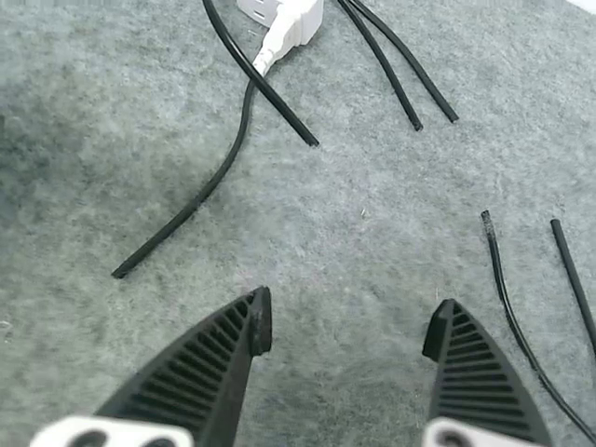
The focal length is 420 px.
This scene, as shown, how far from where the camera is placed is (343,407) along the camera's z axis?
161 mm

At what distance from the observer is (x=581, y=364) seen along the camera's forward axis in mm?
194

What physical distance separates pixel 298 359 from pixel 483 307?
0.091 metres

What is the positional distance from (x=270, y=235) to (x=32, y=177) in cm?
9.8

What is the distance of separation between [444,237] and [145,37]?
0.178 metres

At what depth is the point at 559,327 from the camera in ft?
0.655

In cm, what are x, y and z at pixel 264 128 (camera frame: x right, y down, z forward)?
(-2.0, -4.6, 20.5)

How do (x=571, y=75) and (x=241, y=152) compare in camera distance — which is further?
(x=571, y=75)

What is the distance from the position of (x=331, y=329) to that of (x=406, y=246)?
5.5cm

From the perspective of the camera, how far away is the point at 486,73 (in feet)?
0.871

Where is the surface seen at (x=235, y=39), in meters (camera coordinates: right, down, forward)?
(-0.038, -0.098, 0.225)

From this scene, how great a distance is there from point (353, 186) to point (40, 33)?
164 mm

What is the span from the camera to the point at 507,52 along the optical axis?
282mm

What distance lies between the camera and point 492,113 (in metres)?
0.251

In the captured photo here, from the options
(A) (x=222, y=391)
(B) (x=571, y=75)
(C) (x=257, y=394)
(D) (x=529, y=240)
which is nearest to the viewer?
(A) (x=222, y=391)

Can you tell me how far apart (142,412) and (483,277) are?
0.551ft

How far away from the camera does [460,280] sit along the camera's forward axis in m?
0.197

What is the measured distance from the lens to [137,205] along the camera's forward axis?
0.569ft

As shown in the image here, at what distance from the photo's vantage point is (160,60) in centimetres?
20.6

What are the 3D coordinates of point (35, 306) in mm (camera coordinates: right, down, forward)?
(-96, 30, 150)

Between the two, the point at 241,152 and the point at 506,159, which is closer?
the point at 241,152

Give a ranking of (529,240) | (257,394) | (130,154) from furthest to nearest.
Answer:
(529,240) → (130,154) → (257,394)
